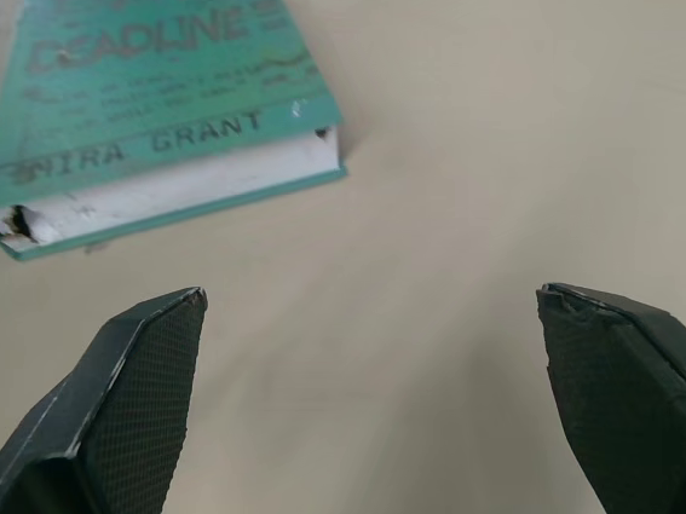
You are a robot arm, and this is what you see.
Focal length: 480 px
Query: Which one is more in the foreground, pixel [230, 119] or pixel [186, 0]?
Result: Closer: pixel [230, 119]
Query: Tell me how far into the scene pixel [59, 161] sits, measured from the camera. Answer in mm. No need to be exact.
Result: 219 millimetres.
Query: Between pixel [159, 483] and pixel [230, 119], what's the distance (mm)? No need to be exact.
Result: The distance is about 190 millimetres.
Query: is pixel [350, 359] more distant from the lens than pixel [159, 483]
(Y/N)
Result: Y
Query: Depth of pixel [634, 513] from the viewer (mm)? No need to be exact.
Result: The depth is 70 millimetres.
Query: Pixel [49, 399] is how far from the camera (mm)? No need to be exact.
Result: Around 61 millimetres.
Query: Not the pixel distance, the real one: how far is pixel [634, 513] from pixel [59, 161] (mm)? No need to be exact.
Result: About 244 millimetres apart.
